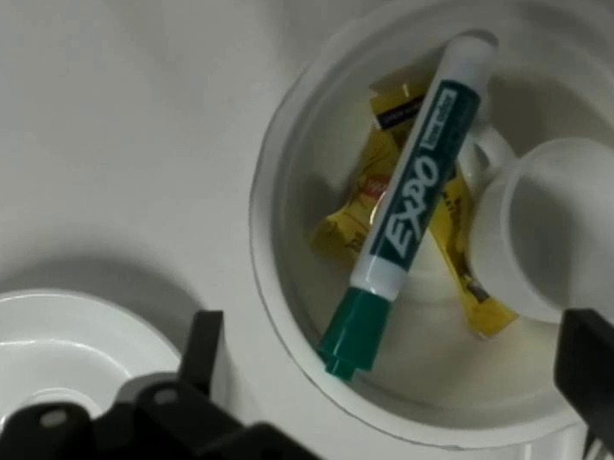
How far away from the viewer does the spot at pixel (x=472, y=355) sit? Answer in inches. 9.4 in
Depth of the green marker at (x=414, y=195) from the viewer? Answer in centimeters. 19.1 cm
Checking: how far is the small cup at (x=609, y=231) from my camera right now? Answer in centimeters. 20.8 cm
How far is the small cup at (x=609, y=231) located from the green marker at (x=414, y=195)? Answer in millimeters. 68 mm
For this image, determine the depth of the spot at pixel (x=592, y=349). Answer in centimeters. 14.5 cm
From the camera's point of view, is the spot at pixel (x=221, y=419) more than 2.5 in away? Yep
